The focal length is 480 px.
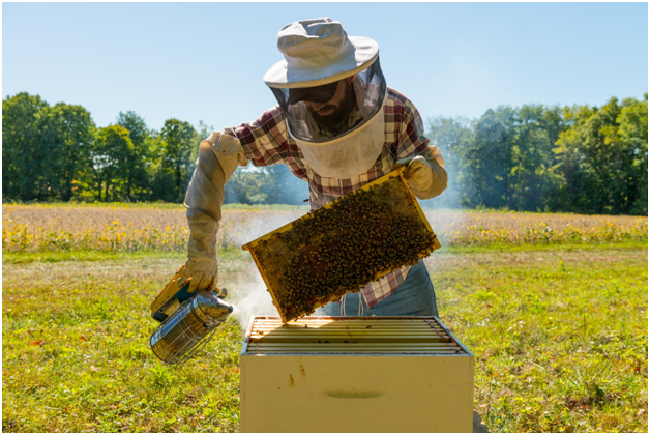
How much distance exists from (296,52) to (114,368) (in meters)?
3.12

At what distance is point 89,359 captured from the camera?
162 inches

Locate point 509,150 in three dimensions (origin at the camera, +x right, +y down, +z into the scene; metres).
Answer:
(15.98, -5.77, 41.62)

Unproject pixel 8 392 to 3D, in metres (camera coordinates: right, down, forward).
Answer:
(-2.28, 1.26, 3.47)

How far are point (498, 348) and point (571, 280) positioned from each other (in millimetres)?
4219

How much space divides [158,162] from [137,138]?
6.04 meters

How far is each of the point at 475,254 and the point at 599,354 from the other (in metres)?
6.57

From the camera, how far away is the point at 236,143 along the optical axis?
256 cm

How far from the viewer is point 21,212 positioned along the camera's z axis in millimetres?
14219

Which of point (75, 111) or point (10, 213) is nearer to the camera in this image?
point (10, 213)

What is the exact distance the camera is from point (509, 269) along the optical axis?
28.5 feet

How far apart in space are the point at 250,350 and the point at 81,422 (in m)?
2.16

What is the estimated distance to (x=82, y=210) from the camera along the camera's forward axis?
16234 mm

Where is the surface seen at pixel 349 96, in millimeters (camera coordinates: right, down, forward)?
(116, -577, 2303)

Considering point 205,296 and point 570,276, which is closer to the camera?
point 205,296

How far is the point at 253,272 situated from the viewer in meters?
8.02

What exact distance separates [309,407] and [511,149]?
1728 inches

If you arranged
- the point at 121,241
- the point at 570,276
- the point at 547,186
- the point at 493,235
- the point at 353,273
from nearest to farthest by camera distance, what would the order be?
1. the point at 353,273
2. the point at 570,276
3. the point at 121,241
4. the point at 493,235
5. the point at 547,186

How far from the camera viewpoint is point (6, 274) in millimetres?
7434

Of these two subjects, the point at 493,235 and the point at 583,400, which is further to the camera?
the point at 493,235

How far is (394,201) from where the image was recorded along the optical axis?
85.7 inches

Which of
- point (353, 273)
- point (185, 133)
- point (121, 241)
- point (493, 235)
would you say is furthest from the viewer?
point (185, 133)

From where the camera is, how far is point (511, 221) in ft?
48.0
